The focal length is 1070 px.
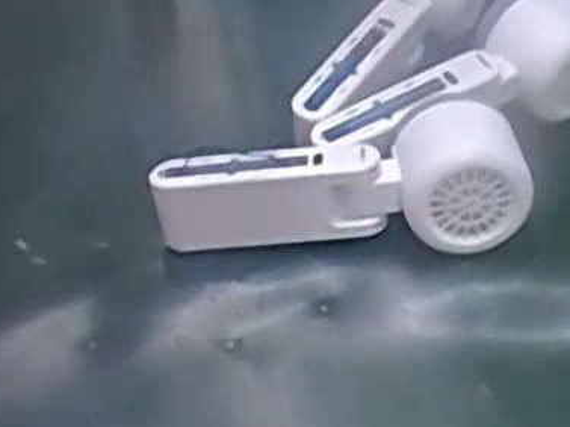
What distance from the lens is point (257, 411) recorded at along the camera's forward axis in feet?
1.41

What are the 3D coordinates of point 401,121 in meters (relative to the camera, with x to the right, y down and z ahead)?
(0.054, -0.042, 0.489)

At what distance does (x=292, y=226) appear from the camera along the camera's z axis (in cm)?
47.4

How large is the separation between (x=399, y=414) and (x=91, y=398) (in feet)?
0.41

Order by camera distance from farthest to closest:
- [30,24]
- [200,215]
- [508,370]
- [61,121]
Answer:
1. [30,24]
2. [61,121]
3. [200,215]
4. [508,370]

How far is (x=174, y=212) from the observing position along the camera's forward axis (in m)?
0.47

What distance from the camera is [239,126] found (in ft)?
2.00

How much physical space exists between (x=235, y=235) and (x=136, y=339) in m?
0.06

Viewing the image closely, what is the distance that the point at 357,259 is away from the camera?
47.8 cm

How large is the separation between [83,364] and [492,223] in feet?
0.60

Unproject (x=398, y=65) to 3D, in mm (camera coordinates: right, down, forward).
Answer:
(57, -74, 534)

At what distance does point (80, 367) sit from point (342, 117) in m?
0.16

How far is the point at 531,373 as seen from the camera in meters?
0.42

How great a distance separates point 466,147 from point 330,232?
7.2 centimetres

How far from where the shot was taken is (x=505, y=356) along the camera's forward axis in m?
0.43

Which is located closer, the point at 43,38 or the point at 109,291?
the point at 109,291

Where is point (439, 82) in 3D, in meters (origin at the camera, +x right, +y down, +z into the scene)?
(0.073, -0.062, 0.497)

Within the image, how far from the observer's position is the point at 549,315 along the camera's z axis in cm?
44.4

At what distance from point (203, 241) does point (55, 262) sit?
6.8 centimetres

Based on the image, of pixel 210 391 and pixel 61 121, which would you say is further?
pixel 61 121

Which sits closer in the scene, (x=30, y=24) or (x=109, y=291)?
(x=109, y=291)

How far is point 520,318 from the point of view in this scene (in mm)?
445

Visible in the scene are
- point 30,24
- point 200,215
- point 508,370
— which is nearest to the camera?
point 508,370
